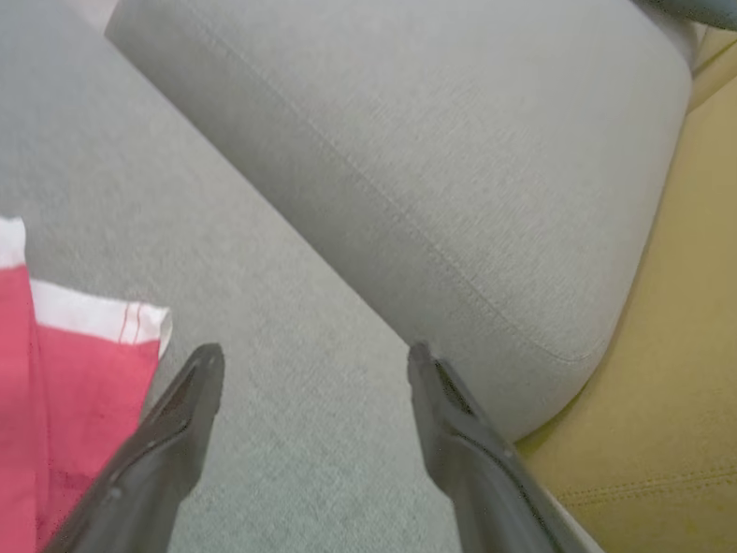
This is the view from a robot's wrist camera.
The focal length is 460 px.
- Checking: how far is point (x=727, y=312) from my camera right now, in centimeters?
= 39.0
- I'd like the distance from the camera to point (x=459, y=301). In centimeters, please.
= 38.1
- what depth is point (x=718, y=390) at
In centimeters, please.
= 33.1
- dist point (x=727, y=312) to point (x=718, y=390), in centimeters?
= 8.8
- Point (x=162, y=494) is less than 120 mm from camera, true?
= Yes.
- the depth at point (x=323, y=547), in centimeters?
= 16.8
